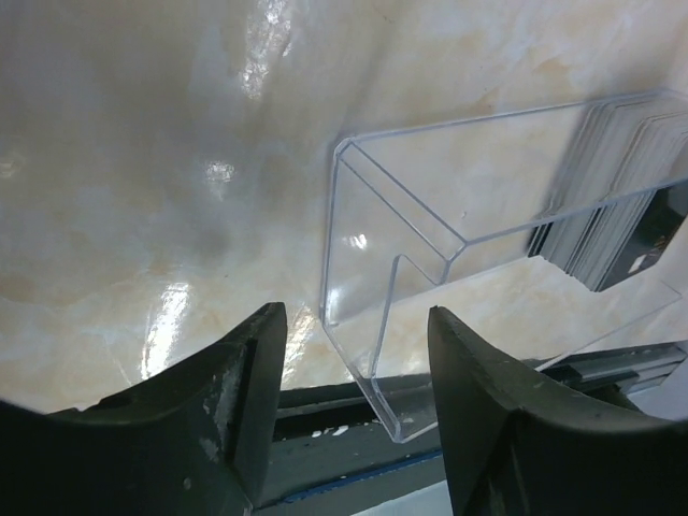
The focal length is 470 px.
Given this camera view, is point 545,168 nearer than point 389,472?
Yes

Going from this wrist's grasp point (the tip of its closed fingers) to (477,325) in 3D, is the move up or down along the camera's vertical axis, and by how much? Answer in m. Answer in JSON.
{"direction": "down", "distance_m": 0.023}

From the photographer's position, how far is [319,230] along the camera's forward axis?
0.174 metres

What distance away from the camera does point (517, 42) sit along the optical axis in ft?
0.542

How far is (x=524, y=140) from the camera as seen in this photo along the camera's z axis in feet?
0.660

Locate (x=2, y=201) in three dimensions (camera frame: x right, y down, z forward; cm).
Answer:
(-8.4, -1.4, 11.6)

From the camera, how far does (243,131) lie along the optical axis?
0.135 meters

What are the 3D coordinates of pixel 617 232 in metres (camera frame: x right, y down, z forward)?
(0.129, -0.012, 0.215)

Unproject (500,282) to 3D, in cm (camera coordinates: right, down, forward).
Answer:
(9.2, 1.4, 27.0)

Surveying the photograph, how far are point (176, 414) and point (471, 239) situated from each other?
18.5 centimetres

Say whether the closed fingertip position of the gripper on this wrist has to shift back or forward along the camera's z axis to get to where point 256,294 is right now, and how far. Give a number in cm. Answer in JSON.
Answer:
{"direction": "forward", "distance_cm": 2.9}

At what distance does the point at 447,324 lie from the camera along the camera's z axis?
0.406 feet

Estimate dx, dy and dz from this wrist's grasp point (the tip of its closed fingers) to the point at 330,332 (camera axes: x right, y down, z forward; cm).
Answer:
(-0.9, 1.5, 6.8)

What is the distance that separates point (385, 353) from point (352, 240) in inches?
3.61

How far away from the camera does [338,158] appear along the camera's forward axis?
0.158m

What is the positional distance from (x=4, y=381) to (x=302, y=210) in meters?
0.109

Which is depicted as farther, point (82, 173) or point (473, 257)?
point (473, 257)

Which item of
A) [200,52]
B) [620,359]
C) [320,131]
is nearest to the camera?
[200,52]

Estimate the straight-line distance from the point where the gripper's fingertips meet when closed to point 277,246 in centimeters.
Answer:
4.1

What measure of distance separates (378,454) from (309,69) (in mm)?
281

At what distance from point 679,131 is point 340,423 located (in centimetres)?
22.7

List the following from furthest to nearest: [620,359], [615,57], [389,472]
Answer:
[620,359] > [389,472] > [615,57]

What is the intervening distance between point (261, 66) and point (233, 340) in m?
0.073

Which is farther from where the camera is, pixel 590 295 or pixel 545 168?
pixel 590 295

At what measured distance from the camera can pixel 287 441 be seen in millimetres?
257

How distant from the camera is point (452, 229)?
0.684 feet

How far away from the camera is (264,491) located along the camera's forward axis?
27.5cm
